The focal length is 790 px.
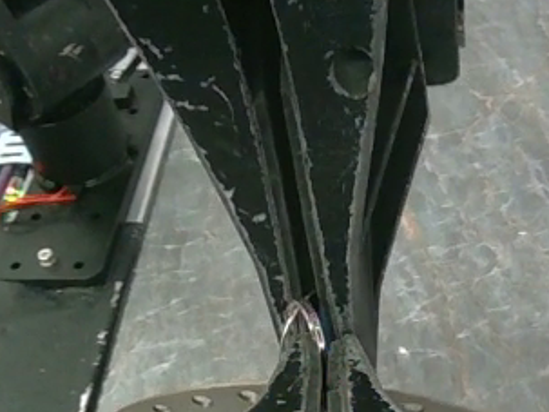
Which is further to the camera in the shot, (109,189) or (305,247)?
(109,189)

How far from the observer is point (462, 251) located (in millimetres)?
446

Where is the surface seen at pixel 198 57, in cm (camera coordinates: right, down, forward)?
(-1.3, -2.6, 14.1)

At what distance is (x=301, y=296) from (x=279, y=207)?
21mm

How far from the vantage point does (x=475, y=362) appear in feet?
1.30

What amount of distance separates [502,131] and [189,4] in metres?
0.41

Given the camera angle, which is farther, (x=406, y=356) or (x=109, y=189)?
(x=109, y=189)

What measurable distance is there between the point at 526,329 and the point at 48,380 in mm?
258

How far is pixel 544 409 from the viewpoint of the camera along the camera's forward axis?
1.213 ft

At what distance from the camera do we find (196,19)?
5.32 inches

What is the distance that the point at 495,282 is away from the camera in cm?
42.8

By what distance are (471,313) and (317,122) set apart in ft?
0.98

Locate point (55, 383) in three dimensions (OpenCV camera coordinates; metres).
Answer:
(-0.117, 0.096, 0.426)

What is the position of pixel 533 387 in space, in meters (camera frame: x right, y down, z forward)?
(0.130, 0.091, 0.379)

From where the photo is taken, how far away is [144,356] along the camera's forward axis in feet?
1.41

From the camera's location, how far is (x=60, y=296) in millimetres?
467

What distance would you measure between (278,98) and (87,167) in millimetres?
376

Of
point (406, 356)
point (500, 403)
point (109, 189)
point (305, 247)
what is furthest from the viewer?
point (109, 189)

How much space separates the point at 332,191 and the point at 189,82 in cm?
3.3

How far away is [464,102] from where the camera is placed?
537 millimetres

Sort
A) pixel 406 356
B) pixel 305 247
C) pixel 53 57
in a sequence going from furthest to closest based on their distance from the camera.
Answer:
pixel 53 57
pixel 406 356
pixel 305 247

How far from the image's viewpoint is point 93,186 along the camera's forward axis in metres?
0.52
